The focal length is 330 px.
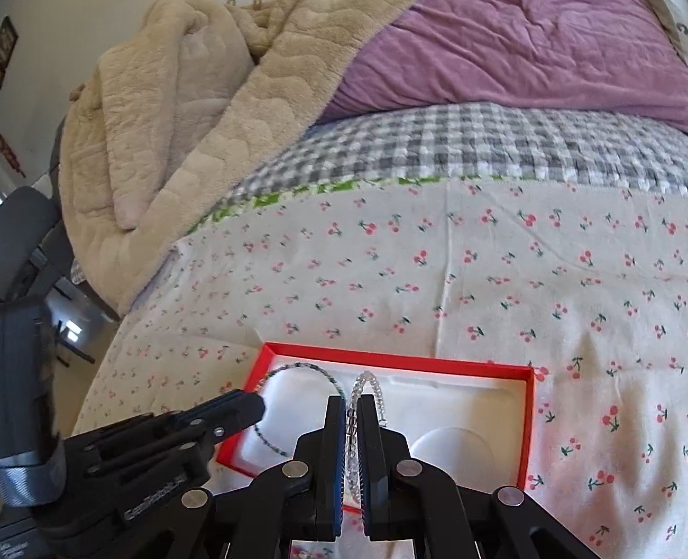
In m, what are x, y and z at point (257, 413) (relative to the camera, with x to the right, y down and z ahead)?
(-0.052, 0.078, 0.177)

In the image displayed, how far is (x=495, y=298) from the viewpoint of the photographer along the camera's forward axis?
0.230m

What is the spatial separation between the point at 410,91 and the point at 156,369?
21.09 inches

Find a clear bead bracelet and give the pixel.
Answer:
(367, 389)

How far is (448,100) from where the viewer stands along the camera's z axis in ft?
1.426

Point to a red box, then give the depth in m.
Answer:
(526, 425), 0.136 m

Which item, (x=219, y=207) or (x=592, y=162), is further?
(x=219, y=207)

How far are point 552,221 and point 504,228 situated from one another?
0.159 feet

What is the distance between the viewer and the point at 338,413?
101 mm

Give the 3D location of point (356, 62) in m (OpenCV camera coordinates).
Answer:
(0.018, -0.362, 0.454)

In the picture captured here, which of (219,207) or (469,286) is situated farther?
(219,207)

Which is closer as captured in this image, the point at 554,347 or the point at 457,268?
the point at 554,347

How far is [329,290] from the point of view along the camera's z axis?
0.296 m

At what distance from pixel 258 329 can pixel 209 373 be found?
6.9 centimetres

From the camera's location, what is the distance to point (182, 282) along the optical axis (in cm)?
44.5

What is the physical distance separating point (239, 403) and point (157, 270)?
1.423ft

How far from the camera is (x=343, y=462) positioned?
7.9 cm

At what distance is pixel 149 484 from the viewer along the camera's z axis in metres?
0.085

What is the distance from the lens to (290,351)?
0.219 m

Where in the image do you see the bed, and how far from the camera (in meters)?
[508,278], 0.246 meters

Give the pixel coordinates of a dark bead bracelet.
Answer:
(308, 369)
